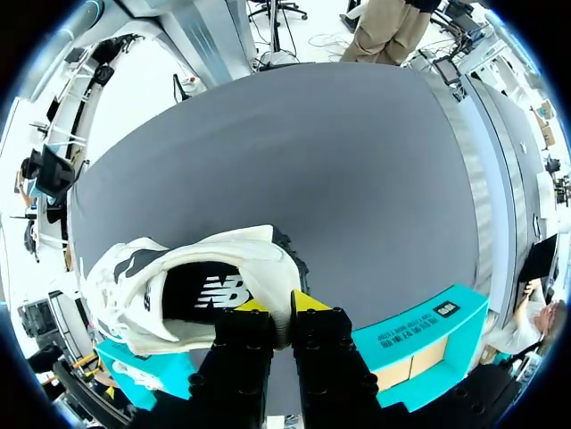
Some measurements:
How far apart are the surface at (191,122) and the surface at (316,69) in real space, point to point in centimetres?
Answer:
34.4 centimetres
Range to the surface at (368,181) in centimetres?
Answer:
35.5 centimetres
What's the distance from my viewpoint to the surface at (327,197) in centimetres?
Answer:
35.9 centimetres
